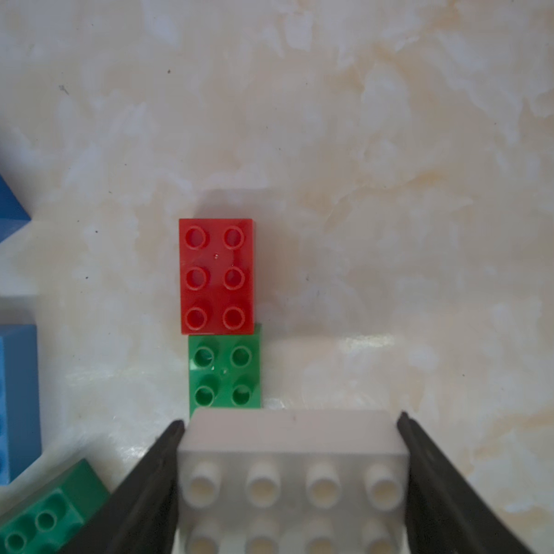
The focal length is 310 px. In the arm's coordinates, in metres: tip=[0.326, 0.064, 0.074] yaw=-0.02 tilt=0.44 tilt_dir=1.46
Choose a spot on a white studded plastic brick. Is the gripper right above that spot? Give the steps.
White studded plastic brick: pixel (293, 481)
Where the gripper would land: (294, 445)
Gap right in the picture ≈ -0.001 m
Gap up in the picture ≈ 0.002 m
Picture right, in the arm's axes = (cos(yaw), sin(yaw)) = (cos(-0.02), sin(-0.02)) = (1.000, -0.020)
Picture up, in the arm's axes = (-sin(yaw), cos(yaw)) = (0.020, 1.000)
Move = gap right × picture right + gap up × picture up = -0.001 × (1.000, -0.020) + 0.002 × (0.020, 1.000) = (-0.001, 0.002) m
New position = tip + move = (0.326, 0.064) + (-0.001, 0.002) = (0.325, 0.066) m
Length of the move = √((-0.001)² + 0.002²) = 0.002 m
Lined up (within 0.02 m)? 0.002 < 0.02, so yes
